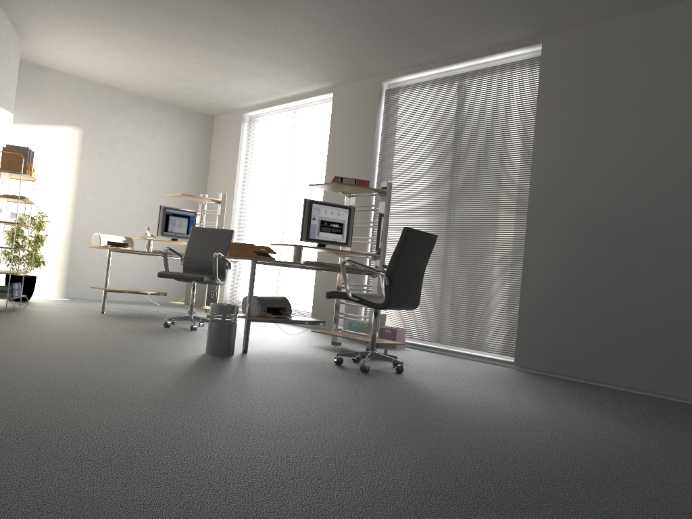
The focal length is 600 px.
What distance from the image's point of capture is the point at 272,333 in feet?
20.6

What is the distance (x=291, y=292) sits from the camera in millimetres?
7951

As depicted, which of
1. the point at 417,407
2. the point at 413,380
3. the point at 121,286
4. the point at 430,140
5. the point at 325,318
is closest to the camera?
the point at 417,407

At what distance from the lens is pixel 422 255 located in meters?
4.46

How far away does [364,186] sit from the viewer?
5307 millimetres

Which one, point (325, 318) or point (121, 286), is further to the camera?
point (121, 286)

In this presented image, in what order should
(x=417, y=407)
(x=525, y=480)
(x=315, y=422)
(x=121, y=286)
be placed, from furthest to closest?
(x=121, y=286), (x=417, y=407), (x=315, y=422), (x=525, y=480)

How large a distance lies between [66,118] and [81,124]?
197 millimetres

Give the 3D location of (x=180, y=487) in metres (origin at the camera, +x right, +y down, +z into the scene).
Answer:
(-0.48, 0.66, 1.73)

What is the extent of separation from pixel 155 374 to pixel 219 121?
21.8 feet

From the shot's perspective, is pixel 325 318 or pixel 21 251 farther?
pixel 21 251

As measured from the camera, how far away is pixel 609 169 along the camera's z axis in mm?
4846

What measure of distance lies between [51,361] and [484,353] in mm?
3760

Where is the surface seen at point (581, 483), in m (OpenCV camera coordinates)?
(0.84, 0.80, 2.14)

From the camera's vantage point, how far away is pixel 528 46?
5496 millimetres

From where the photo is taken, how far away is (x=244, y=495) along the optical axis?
1722 mm

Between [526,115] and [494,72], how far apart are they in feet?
2.01

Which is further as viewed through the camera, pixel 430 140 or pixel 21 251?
pixel 21 251

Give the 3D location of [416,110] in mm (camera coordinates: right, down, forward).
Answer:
(766, -1615, 6497)

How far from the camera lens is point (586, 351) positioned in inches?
191

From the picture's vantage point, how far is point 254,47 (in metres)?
6.36

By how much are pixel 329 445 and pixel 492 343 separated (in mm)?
3547

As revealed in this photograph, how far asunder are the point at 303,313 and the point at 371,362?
2.86 m
